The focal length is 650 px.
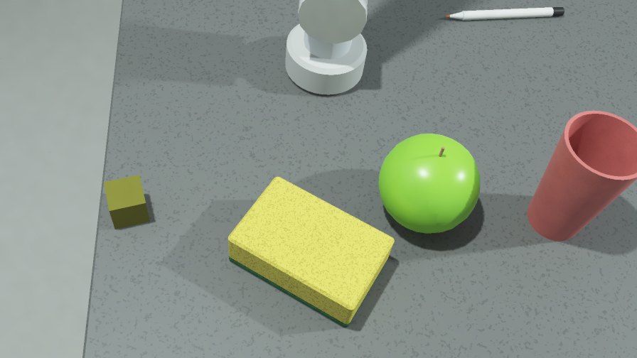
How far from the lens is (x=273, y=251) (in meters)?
0.486

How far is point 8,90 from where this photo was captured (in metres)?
1.785

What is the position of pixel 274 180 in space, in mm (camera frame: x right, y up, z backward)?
(-35, -1, -523)

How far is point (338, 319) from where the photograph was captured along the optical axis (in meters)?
0.489

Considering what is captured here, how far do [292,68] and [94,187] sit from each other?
1153mm

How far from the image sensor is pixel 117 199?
50.9 cm

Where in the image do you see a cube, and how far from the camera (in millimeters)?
(126, 202), 508 millimeters

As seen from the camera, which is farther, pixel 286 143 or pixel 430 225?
pixel 286 143

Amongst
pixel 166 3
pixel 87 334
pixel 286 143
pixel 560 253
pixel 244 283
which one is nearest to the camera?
pixel 87 334

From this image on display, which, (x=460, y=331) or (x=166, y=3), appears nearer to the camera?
(x=460, y=331)

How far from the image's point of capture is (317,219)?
505mm

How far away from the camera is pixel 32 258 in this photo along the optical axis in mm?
1508

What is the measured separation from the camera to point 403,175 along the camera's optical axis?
1.648 feet

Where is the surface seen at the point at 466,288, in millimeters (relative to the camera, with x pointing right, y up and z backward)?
(119, -88, -524)

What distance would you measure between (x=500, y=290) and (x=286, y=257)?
178 millimetres

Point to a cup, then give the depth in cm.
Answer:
(579,184), 48.5 cm

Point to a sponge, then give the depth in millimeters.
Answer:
(310, 250), 489 millimeters

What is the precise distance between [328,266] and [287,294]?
4.5 cm

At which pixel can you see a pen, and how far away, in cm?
[508, 13], 71.1 cm

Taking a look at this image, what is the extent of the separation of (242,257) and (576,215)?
0.868ft

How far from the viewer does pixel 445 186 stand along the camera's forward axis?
494mm
